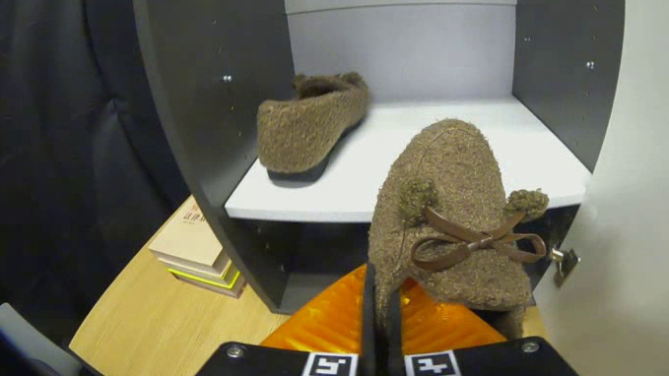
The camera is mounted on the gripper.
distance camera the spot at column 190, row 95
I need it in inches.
9.5 inches
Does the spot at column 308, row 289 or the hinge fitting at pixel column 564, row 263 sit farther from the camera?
The spot at column 308, row 289
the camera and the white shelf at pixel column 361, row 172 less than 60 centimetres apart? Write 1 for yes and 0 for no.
1
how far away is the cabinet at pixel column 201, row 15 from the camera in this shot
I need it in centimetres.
23.0 centimetres
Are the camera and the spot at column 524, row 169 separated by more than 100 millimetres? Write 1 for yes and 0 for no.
1
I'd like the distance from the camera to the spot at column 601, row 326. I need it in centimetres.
17.8 centimetres
